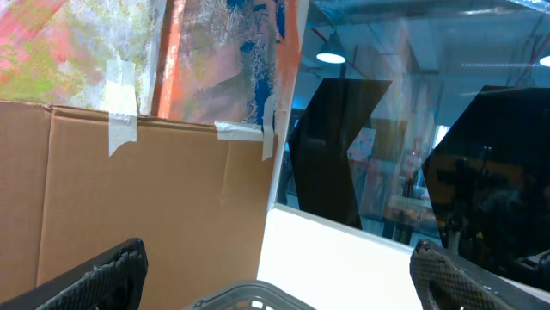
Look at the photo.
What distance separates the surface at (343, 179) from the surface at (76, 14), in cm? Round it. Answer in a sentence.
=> They're about 71cm apart.
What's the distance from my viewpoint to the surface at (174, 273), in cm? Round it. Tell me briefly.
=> Somewhere near 64cm.
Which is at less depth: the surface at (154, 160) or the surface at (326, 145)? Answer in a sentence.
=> The surface at (154, 160) is closest.
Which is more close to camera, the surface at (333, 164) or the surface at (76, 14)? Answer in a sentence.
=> The closer one is the surface at (76, 14).
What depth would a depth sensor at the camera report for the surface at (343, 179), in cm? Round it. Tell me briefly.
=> About 83cm.
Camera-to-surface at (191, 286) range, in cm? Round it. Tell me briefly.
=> Roughly 69cm.
